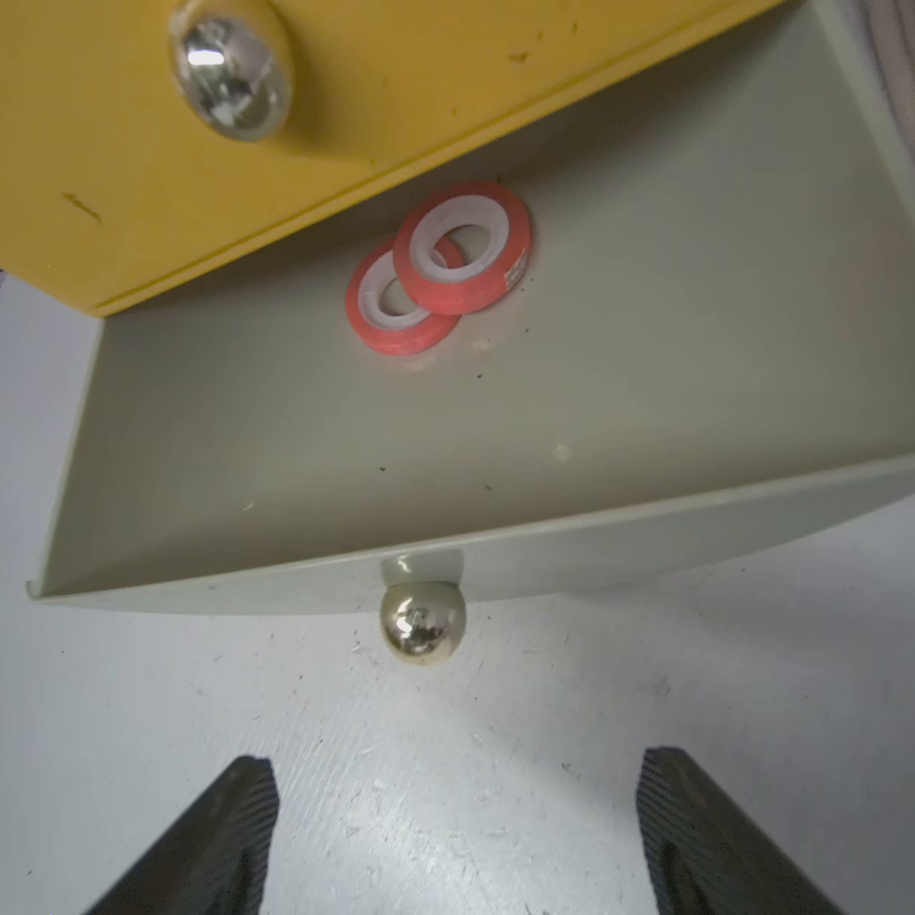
Q1. What is the distance between the camera and the silver knob at (x=226, y=36), in inches? Return JSON.
A1. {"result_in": 3.2}

Q2. Robot, how far up or down in your own frame do you need to shift to line up with the silver knob at (x=226, y=36), in inches? Return JSON. Positive means up.
A2. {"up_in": 4.3}

Q3. What is the lateral distance, with direction, from the gripper tips to the drawer at (x=12, y=116), in inches? Return JSON. Count right as positive.
A3. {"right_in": -3.4}

Q4. how far left-right is the silver knob at (x=226, y=36) relative to the hand
(Unit: inches) Return JSON. Positive means right.
A4. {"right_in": -1.4}

Q5. How much distance separates the camera from the drawer at (x=12, y=116), in inches? Return JSON.
A5. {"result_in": 4.0}

